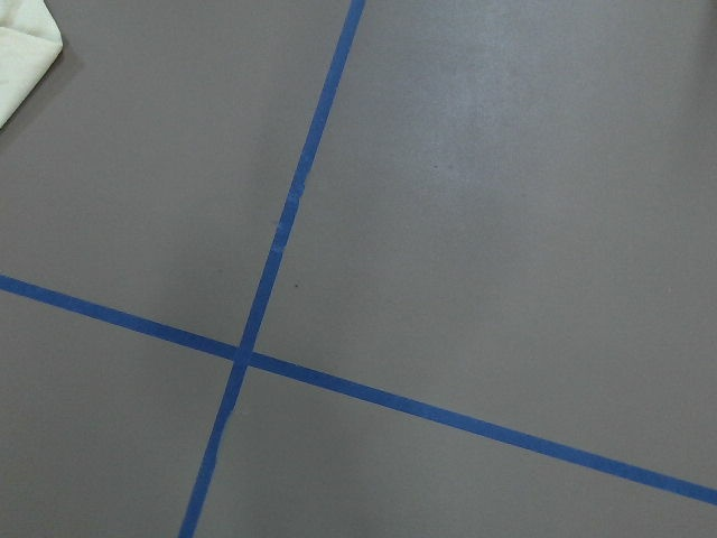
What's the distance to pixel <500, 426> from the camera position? approx. 355 mm
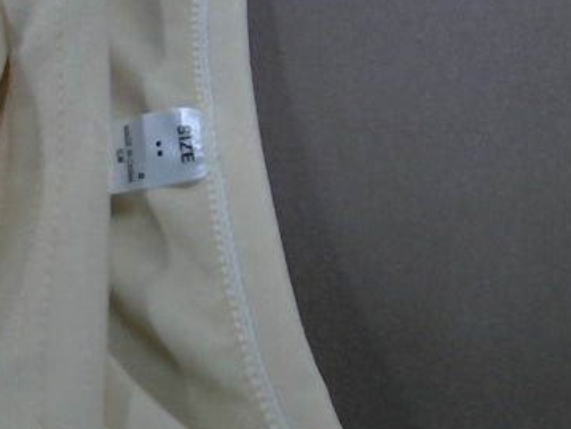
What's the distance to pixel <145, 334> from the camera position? approx. 185 mm
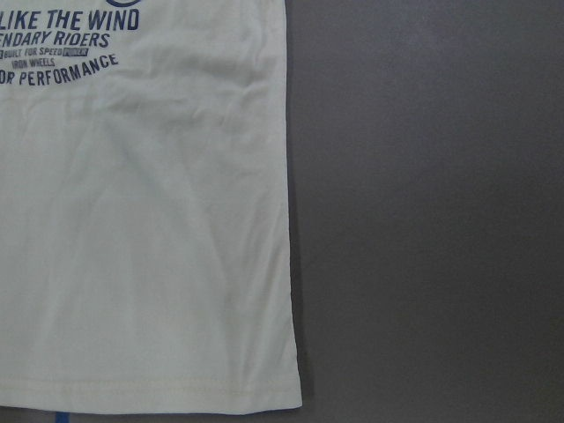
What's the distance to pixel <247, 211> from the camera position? approx. 279 mm
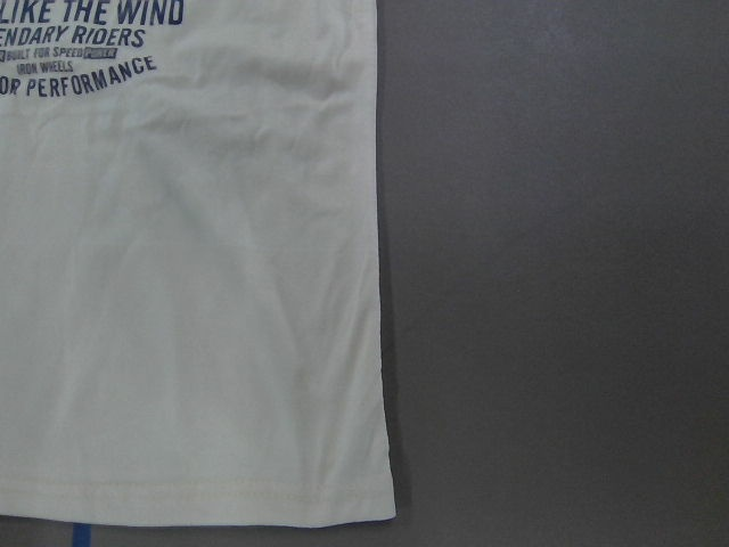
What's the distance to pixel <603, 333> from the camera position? approx. 261 mm
